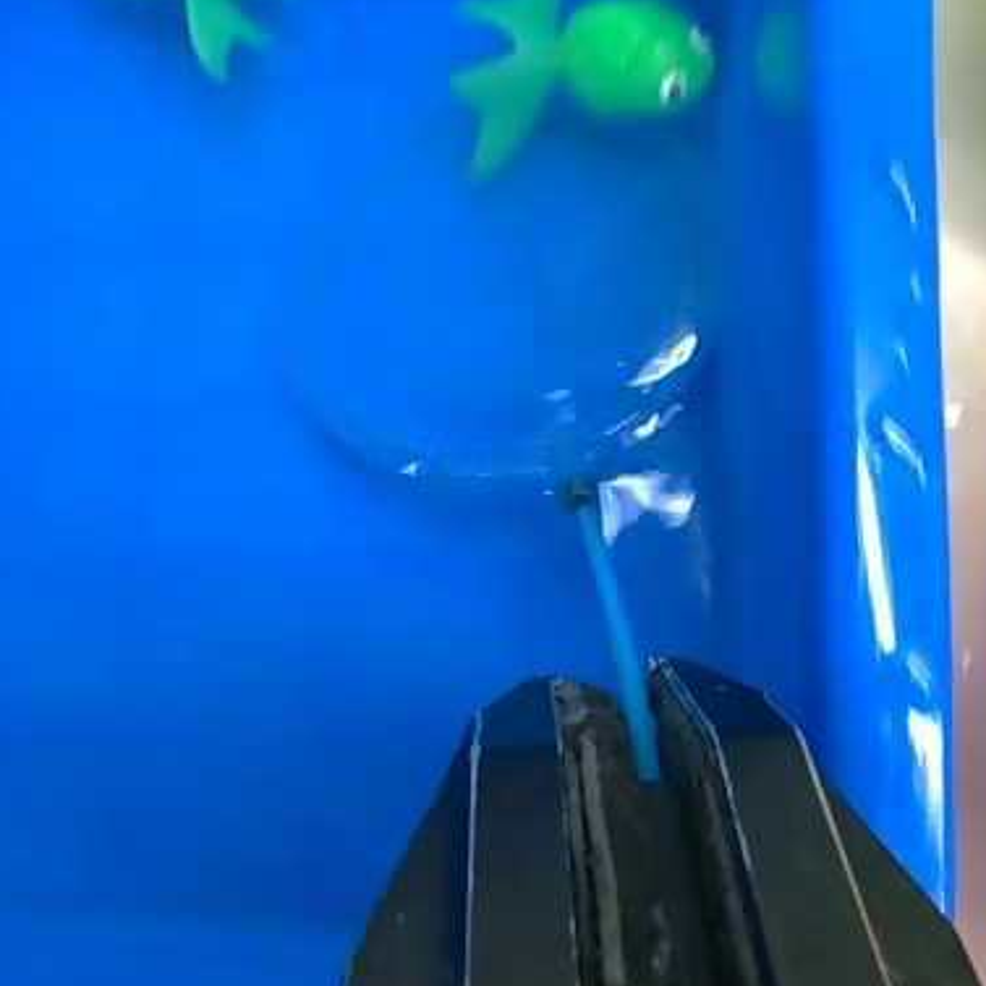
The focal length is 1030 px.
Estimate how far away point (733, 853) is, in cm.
6.4
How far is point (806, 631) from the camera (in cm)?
9.1
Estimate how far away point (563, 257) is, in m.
0.145
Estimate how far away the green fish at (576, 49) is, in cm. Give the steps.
True span ≈ 3.6 cm
Endpoints: (453, 90), (682, 15)
Apparent span = √((682 − 453)² + (90 − 15)²) = 241 px
Depth = focal length × true span ÷ apparent span = 1030 × 3.6 ÷ 241 = 15.4 cm
